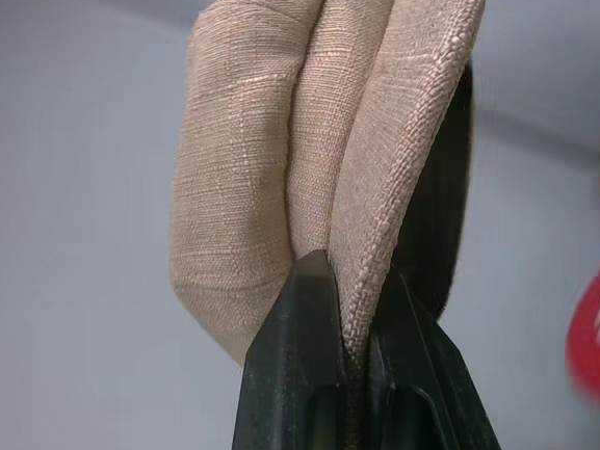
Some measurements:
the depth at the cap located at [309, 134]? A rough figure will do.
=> It's roughly 111 millimeters from the lens.
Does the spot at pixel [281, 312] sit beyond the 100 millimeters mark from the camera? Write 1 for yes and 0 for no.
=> 0
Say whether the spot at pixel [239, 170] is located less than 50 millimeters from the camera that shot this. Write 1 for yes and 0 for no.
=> 0
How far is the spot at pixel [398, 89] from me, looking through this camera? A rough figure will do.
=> I'd estimate 75 millimeters.
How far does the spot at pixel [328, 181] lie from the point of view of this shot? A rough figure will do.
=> Roughly 107 millimeters from the viewpoint.
